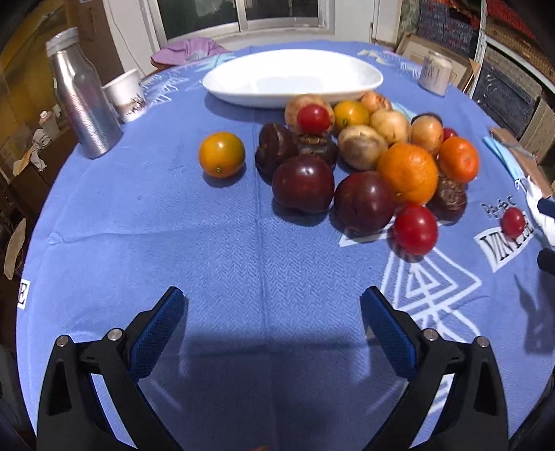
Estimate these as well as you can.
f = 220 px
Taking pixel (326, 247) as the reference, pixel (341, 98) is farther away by 2 inches.
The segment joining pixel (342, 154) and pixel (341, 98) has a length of 3 inches.
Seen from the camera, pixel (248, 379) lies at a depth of 4 inches.
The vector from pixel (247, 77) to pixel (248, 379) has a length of 15 inches.
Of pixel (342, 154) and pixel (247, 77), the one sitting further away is pixel (247, 77).
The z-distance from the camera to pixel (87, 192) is 7 inches.
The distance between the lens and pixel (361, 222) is 5 inches.
